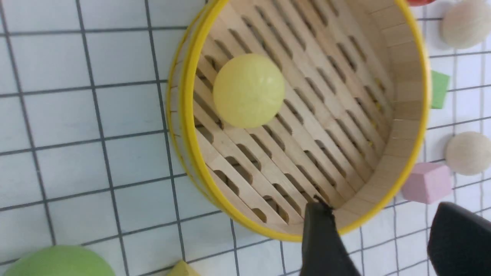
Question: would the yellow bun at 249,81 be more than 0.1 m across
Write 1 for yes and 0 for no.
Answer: 0

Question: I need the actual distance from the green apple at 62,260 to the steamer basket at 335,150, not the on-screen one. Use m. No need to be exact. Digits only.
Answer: 0.24

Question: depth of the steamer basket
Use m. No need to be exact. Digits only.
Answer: 0.34

